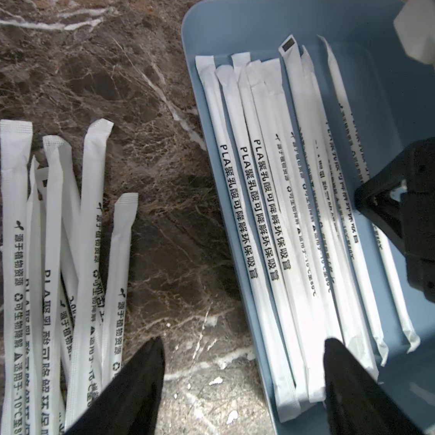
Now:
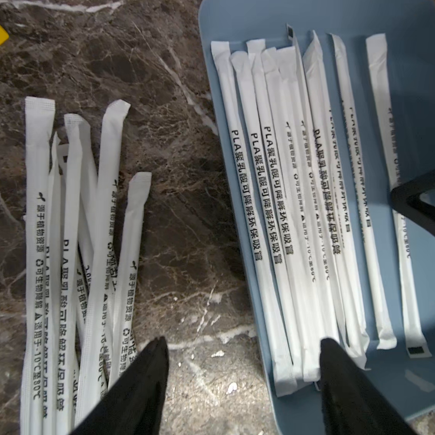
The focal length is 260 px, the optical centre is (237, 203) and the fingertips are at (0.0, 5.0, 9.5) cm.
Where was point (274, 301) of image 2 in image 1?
[272, 320]
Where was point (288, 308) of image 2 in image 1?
[287, 325]
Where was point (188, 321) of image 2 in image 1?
[183, 348]
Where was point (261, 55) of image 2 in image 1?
[246, 68]
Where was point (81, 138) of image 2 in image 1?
[62, 160]
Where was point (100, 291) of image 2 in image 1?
[86, 324]
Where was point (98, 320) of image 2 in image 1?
[85, 356]
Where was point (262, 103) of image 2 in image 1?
[250, 116]
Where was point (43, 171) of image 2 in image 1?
[21, 197]
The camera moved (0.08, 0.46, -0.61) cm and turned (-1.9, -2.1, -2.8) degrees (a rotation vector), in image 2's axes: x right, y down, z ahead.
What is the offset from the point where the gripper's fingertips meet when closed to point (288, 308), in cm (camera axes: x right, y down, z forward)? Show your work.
Same point in image 1: (287, 325)
Lens distortion: small
Without the rotation = (287, 325) rotated by (1.9, 2.1, 2.8) degrees = (290, 318)
Shift in y = 318 - 308 = 10 px
Pixels from centre = 318 - 203 = 115 px
Depth = (focal length * move down - pixels from centre * move ahead) / shift = (260 * 0.46 - 115 * (-0.61)) / 10 = (119.6 - (-70.15)) / 10 = 189.75 / 10 = 19.0 cm
Right of the camera ≈ 3.7 cm
Down from the camera ≈ 7.2 cm
Offset = (right, down, depth) - fingertips = (3.7, 7.2, 19.0) - (0.0, 5.0, 9.5) = (3.7, 2.2, 9.5) cm
Between the fingers? no
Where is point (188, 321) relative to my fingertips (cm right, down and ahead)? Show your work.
Same point in image 1: (183, 348)
Lens distortion: small
Without the rotation = (183, 348) rotated by (1.9, 2.1, 2.8) degrees = (187, 333)
Shift in y = 333 - 321 = 12 px
Pixels from centre = 333 - 203 = 130 px
Depth = (focal length * move down - pixels from centre * move ahead) / shift = (260 * 0.46 - 130 * (-0.61)) / 12 = (119.6 - (-79.3)) / 12 = 198.9 / 12 = 16.6 cm
Right of the camera ≈ -3.1 cm
Down from the camera ≈ 7.1 cm
Offset = (right, down, depth) - fingertips = (-3.1, 7.1, 16.6) - (0.0, 5.0, 9.5) = (-3.1, 2.1, 7.1) cm
Between the fingers? no
